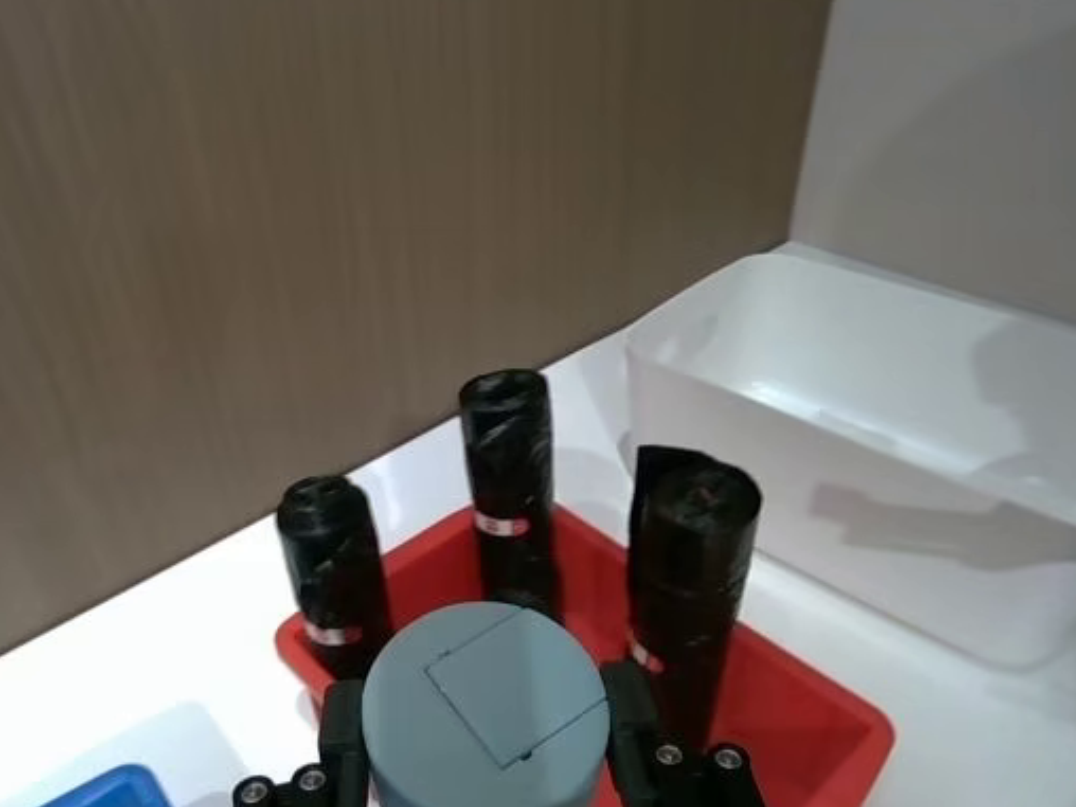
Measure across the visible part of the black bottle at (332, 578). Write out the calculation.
True span ≈ 3.9 cm
Edge pixels: (294, 587), (380, 567)
Span in the image = √((380 − 294)² + (587 − 567)²) = 88 px
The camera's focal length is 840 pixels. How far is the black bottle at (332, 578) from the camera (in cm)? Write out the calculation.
Depth = focal length × true span / span in the image = 840 × 3.9 / 88 = 37.2 cm
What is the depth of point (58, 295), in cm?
44.9
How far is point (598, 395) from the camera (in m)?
0.711
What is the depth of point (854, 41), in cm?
80.0
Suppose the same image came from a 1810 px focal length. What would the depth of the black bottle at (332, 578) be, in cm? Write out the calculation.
Depth = focal length × true span / span in the image = 1810 × 3.9 / 88 = 80.2 cm
